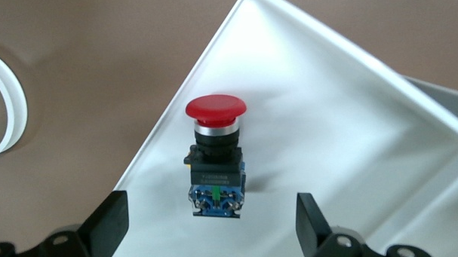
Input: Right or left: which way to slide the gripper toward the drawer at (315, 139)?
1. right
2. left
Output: 1
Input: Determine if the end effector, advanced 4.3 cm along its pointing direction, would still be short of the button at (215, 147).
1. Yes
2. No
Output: 2
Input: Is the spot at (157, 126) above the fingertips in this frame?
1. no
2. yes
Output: 2
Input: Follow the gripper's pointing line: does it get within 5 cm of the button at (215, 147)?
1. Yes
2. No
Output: 1
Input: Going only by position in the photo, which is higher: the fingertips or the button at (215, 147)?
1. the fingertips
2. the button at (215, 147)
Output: 2
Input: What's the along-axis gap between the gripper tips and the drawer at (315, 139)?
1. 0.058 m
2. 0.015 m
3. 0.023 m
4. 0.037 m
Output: 1
